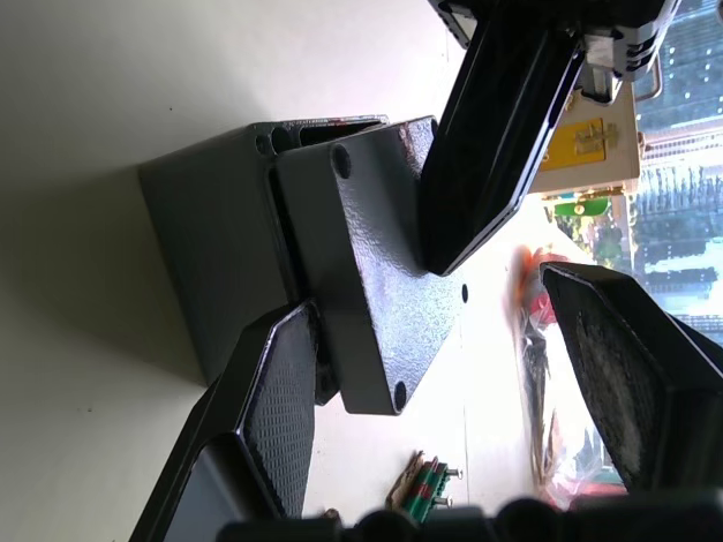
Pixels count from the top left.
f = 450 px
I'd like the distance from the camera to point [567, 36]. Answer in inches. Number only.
4.6
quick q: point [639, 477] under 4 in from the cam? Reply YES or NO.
YES
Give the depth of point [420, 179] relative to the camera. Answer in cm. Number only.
13.2
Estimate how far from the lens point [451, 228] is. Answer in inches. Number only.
4.8
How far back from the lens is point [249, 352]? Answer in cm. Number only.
7.4
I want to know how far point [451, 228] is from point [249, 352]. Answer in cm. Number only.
7.0
